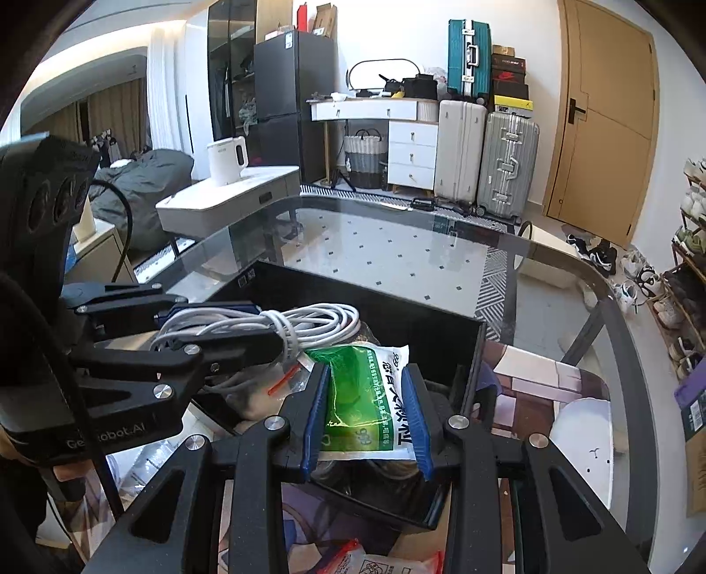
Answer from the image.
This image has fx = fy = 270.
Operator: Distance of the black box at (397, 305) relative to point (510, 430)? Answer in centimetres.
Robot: 12.8 cm
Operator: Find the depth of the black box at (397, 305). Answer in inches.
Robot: 6.6 in
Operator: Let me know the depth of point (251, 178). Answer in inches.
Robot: 43.6 in
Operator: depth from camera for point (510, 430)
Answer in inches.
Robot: 6.5 in
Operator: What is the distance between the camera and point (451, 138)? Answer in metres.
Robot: 1.414 m
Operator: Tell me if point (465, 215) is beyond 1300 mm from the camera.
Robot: Yes
